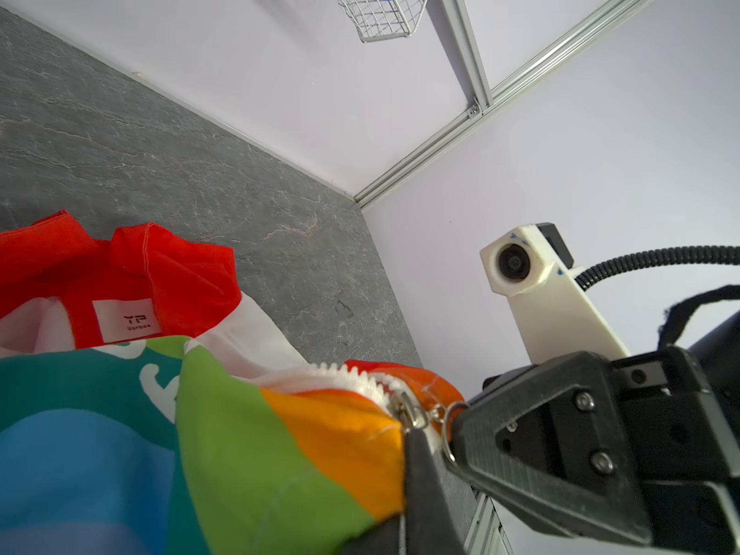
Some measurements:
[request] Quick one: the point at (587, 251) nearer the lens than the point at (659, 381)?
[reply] no
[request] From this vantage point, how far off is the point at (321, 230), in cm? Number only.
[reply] 61.8
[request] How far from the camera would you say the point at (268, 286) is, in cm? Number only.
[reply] 43.1
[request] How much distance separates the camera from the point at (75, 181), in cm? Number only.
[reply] 30.0
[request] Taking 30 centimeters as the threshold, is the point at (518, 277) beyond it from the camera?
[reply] no
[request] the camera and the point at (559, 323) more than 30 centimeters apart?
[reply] no
